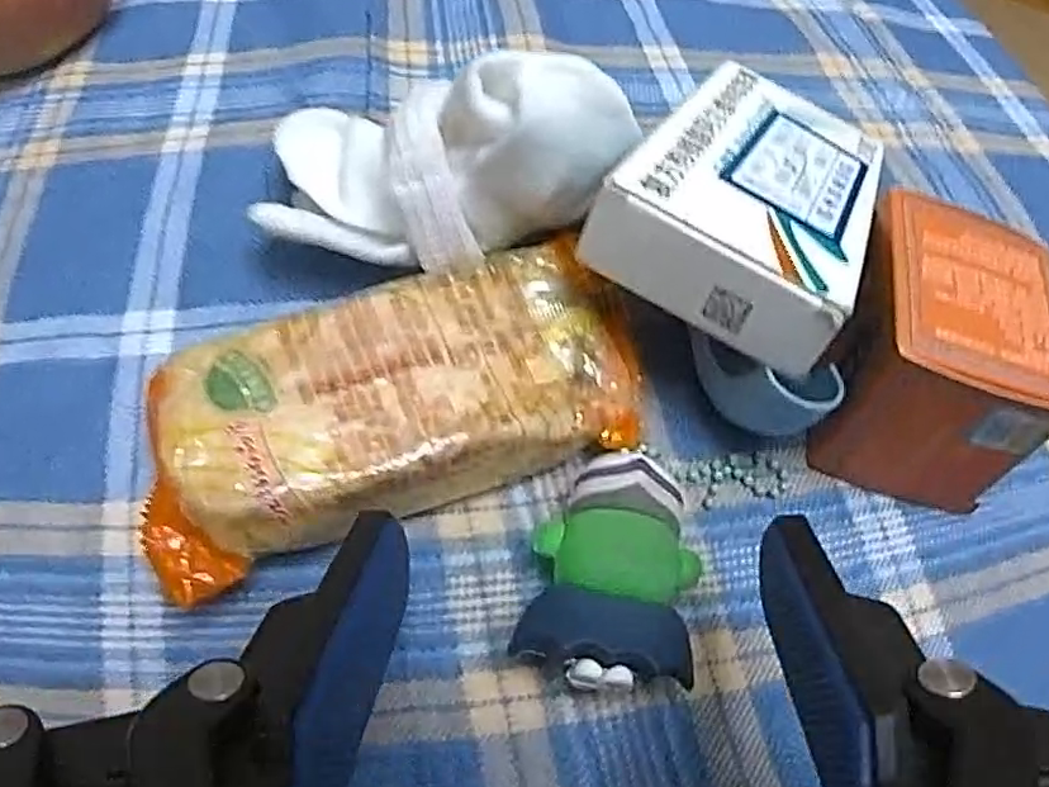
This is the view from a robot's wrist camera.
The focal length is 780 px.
Question: Of right or left, which half of the picture contains the orange box at column 957, row 351? Return JSON.
Answer: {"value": "right"}

Question: The orange box at column 957, row 351 sits toward which compass direction, east or west, if this photo was taken with the camera level and looking south? Return JSON.
Answer: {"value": "west"}

